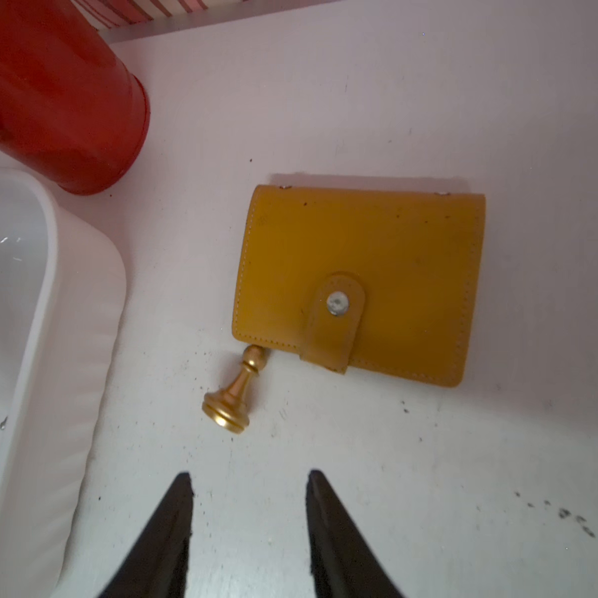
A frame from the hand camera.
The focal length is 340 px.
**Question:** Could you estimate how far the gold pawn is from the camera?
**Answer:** 0.165m

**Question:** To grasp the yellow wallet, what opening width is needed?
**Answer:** 0.106m

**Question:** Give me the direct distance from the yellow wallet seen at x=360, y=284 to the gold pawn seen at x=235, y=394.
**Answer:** 0.077m

